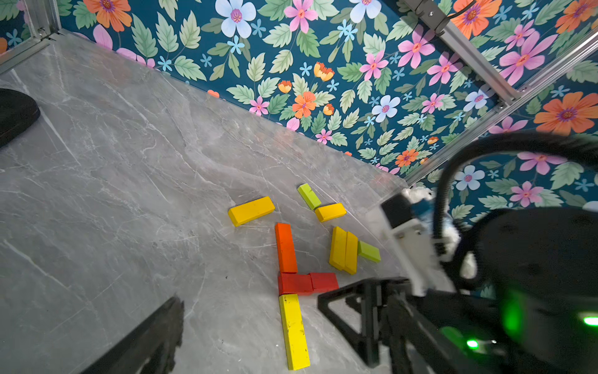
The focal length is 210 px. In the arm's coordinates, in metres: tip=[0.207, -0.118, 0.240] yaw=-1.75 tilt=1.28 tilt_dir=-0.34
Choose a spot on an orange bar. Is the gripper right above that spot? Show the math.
Orange bar: pixel (287, 260)
Where the gripper would land: (190, 365)
Error right in the image ≈ 0.118 m
Error up in the image ≈ 0.142 m
Image right, in the arm's axes = (cos(yaw), sin(yaw)) = (cos(-1.75), sin(-1.75)) = (-0.178, -0.984)
Image up, in the arm's axes = (-sin(yaw), cos(yaw)) = (0.984, -0.178)
Move = error right * image right + error up * image up = 0.118 * (-0.178, -0.984) + 0.142 * (0.984, -0.178) = (0.119, -0.141) m
New position = tip + move = (0.207, -0.118) + (0.119, -0.141) = (0.326, -0.259) m
Distance to move = sqrt(0.119^2 + (-0.141)^2) = 0.185 m
Lined up (within 0.02 m)? 0.185 >= 0.02, so no
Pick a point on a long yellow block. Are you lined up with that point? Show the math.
Long yellow block: pixel (339, 234)
Where the gripper would land: (190, 365)
Error right in the image ≈ 0.249 m
Error up in the image ≈ 0.230 m
Image right, in the arm's axes = (cos(yaw), sin(yaw)) = (cos(-1.75), sin(-1.75)) = (-0.178, -0.984)
Image up, in the arm's axes = (-sin(yaw), cos(yaw)) = (0.984, -0.178)
Move = error right * image right + error up * image up = 0.249 * (-0.178, -0.984) + 0.230 * (0.984, -0.178) = (0.182, -0.286) m
New position = tip + move = (0.207, -0.118) + (0.182, -0.286) = (0.389, -0.404) m
Distance to move = sqrt(0.182^2 + (-0.286)^2) = 0.339 m
Lined up (within 0.02 m)? 0.339 >= 0.02, so no
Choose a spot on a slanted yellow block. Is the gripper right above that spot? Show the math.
Slanted yellow block: pixel (329, 212)
Where the gripper would land: (190, 365)
Error right in the image ≈ 0.226 m
Error up in the image ≈ 0.280 m
Image right, in the arm's axes = (cos(yaw), sin(yaw)) = (cos(-1.75), sin(-1.75)) = (-0.178, -0.984)
Image up, in the arm's axes = (-sin(yaw), cos(yaw)) = (0.984, -0.178)
Move = error right * image right + error up * image up = 0.226 * (-0.178, -0.984) + 0.280 * (0.984, -0.178) = (0.235, -0.272) m
New position = tip + move = (0.207, -0.118) + (0.235, -0.272) = (0.442, -0.390) m
Distance to move = sqrt(0.235^2 + (-0.272)^2) = 0.359 m
Lined up (within 0.02 m)? 0.359 >= 0.02, so no
